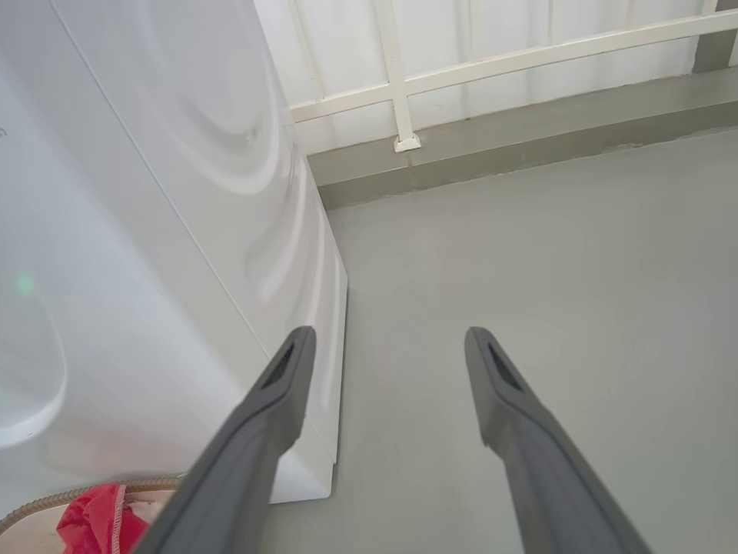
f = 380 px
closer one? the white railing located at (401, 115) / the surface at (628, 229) That would be the surface at (628, 229).
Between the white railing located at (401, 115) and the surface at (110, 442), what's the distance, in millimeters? Looks like 836mm.
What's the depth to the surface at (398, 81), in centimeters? It's about 85.6cm away.
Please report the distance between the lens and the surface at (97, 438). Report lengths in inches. Its depth is about 12.9in.
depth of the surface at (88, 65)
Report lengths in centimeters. About 18.4cm from the camera.
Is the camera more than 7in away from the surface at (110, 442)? Yes.
